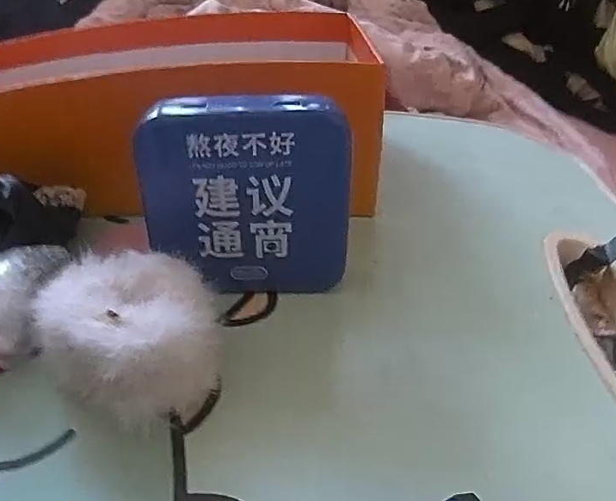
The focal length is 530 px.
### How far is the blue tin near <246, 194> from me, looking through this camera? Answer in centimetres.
16.1 centimetres.

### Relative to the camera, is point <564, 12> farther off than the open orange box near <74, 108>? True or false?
True.

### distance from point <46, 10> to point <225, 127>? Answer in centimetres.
120.8 centimetres.

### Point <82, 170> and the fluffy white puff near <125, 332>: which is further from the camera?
Point <82, 170>.

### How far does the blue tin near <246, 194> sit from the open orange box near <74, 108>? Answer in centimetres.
9.2 centimetres.

